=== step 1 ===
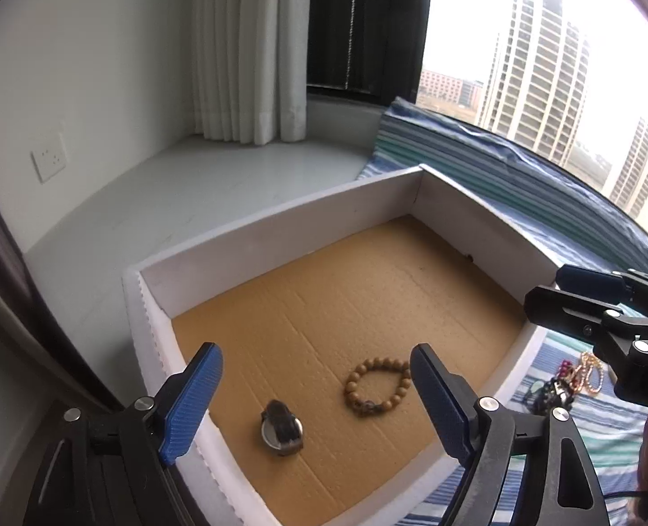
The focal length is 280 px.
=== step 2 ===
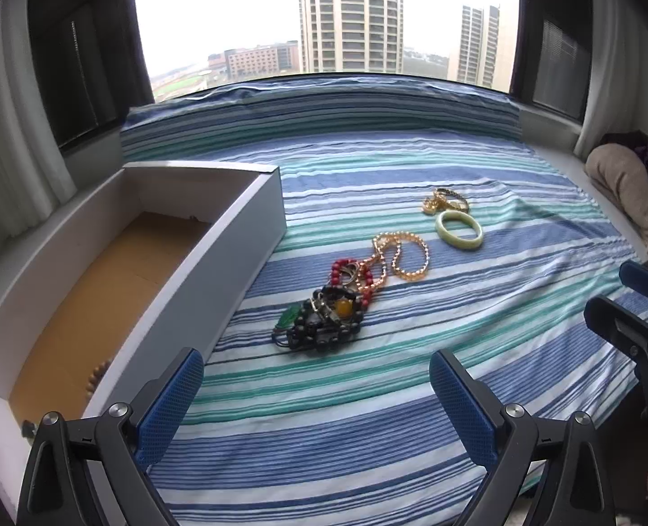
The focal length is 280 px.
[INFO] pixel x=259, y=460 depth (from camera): 19.1 cm
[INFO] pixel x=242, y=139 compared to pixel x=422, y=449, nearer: pixel x=422, y=449
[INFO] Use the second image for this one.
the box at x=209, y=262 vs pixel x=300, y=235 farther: pixel x=300, y=235
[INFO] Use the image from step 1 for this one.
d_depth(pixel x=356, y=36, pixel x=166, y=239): 21.0 cm
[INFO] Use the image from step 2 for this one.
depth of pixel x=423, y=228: 39.6 cm
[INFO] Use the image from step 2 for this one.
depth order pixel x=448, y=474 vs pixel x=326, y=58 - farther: pixel x=326, y=58
